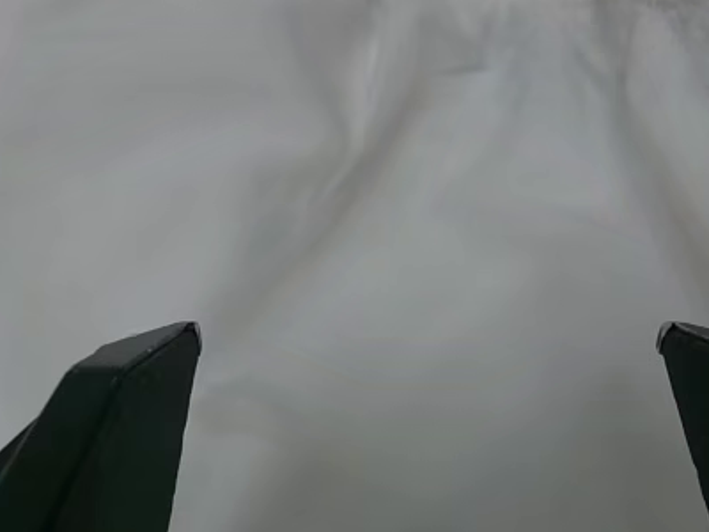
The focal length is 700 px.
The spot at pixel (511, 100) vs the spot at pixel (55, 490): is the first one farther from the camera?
yes
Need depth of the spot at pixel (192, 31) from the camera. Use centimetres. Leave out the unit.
19.2
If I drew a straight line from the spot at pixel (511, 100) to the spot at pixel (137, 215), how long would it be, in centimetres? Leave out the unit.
9.5
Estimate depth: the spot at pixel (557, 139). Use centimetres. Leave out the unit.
16.9
